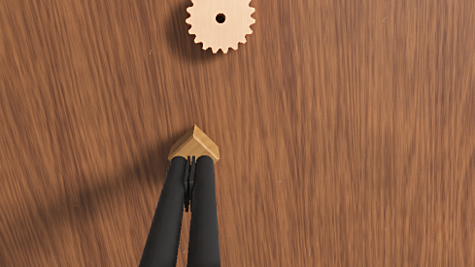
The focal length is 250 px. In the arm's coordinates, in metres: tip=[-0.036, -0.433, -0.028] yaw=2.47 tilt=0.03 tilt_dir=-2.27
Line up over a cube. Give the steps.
Cube: at (194, 146)
Where the gripper would land: (193, 157)
Offset right in the picture ≈ 0.001 m
Offset up in the picture ≈ 0.007 m
Picture right, in the arm's axes = (cos(yaw), sin(yaw)) = (cos(2.47), sin(2.47)) = (-0.783, 0.622)
Picture up, in the arm's axes = (-sin(yaw), cos(yaw)) = (-0.622, -0.783)
Move = offset right × picture right + offset up × picture up = 0.001 × (-0.783, 0.622) + 0.007 × (-0.622, -0.783) = (-0.005, -0.005) m
Goal = tip + move = (-0.036, -0.433) + (-0.005, -0.005) = (-0.041, -0.438) m
Distance to move = √((-0.005)² + (-0.005)²) = 0.007 m
Lined up before the move (within 0.02 m)? 0.007 < 0.02, so yes
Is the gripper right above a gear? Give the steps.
Gear: at (225, 7)
Where the gripper would land: (193, 157)
Offset right in the picture ≈ 0.023 m
Offset up in the picture ≈ 0.091 m
Picture right, in the arm's axes = (cos(yaw), sin(yaw)) = (cos(2.47), sin(2.47)) = (-0.783, 0.622)
Picture up, in the arm's axes = (-sin(yaw), cos(yaw)) = (-0.622, -0.783)
Move = offset right × picture right + offset up × picture up = 0.023 × (-0.783, 0.622) + 0.091 × (-0.622, -0.783) = (-0.075, -0.057) m
Goal = tip + move = (-0.036, -0.433) + (-0.075, -0.057) = (-0.111, -0.490) m
Distance to move = √((-0.075)² + (-0.057)²) = 0.094 m
Lined up (within 0.02 m)? 0.094 ≥ 0.02, so no
